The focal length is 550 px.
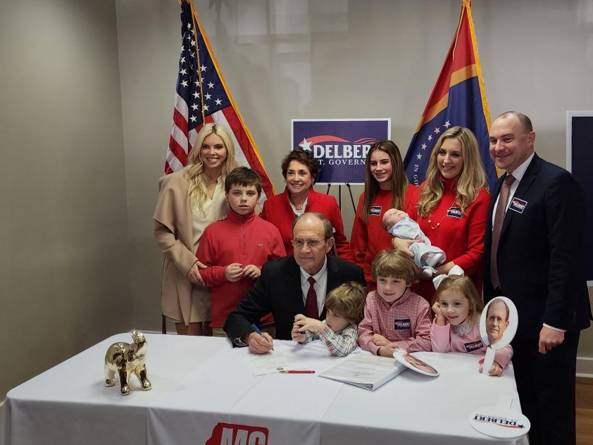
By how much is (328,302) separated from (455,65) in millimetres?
1985

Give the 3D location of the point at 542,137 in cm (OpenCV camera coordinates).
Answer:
(170, -59, 370)

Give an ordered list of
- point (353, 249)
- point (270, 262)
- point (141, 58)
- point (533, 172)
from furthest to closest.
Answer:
point (141, 58), point (353, 249), point (270, 262), point (533, 172)

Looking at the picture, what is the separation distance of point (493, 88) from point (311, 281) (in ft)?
7.30

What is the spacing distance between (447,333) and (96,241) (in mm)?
3022

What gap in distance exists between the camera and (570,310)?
1.96 meters

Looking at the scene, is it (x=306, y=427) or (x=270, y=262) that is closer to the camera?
(x=306, y=427)

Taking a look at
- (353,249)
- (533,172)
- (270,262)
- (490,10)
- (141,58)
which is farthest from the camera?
(141,58)

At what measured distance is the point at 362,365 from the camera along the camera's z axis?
1936 millimetres

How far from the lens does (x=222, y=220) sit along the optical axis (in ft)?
9.99

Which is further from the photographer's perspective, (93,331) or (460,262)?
(93,331)

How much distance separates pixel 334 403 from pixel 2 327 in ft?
8.41

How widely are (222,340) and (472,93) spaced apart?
2141mm

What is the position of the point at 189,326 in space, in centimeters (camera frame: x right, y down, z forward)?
(-62, 61, 331)

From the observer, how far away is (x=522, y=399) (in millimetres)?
2349

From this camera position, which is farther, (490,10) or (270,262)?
(490,10)

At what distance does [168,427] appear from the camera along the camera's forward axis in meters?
1.71

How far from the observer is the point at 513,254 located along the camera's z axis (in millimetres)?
2113

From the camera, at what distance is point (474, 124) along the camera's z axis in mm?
3354

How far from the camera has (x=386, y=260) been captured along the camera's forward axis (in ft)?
6.89

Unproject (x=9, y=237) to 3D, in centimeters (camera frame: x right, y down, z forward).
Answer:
(-170, 9, 347)

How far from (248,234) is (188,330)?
78 centimetres

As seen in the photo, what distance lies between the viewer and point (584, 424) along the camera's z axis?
307 centimetres
